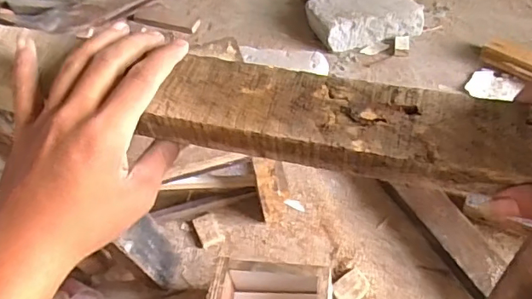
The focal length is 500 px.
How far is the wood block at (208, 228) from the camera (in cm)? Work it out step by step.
Opposite edges: (202, 215), (215, 245)
True size ≈ 5.4 cm
Apparent size = √((215 − 202)² + (245 − 215)²) = 33 px
Distance = focal length × true size / apparent size = 500 × 5.4 / 33 = 81.8 cm
